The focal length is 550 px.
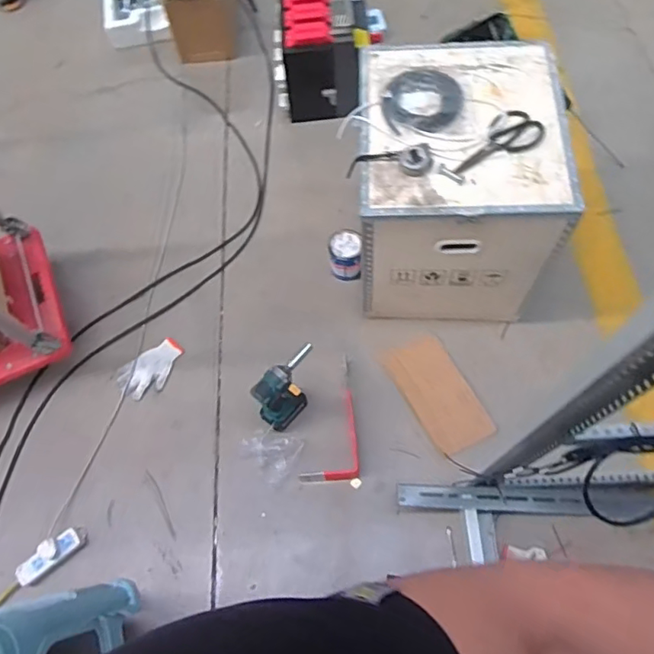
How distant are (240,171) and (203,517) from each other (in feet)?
3.98

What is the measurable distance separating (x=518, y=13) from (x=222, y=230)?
1553 mm

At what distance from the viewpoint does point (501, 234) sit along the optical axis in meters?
1.26

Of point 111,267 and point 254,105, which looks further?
point 254,105

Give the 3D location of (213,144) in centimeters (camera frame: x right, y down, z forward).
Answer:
(-43.4, -69.5, 207.0)

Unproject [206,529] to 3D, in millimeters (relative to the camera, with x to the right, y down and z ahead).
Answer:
(-328, 550, 1476)

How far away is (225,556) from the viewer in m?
1.45

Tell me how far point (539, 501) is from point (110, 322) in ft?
4.54

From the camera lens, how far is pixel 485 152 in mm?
1258

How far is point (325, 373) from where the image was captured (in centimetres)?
159.9

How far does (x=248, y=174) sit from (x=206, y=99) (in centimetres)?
43.3

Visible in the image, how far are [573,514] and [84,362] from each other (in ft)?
4.88

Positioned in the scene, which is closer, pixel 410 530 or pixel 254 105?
pixel 410 530

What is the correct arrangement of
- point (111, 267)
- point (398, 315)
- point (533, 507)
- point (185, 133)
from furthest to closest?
point (185, 133) > point (111, 267) > point (398, 315) > point (533, 507)

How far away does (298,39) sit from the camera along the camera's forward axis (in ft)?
6.09

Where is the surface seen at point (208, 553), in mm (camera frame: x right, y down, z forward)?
(-316, 604, 1447)

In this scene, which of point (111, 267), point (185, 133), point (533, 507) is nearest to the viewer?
point (533, 507)

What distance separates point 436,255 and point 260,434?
0.68m

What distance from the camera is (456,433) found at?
5.177ft

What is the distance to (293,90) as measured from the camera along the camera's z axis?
6.456 ft

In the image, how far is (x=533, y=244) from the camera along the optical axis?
128.2cm

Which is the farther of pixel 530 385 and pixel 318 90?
pixel 318 90

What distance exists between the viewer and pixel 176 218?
1.93 m
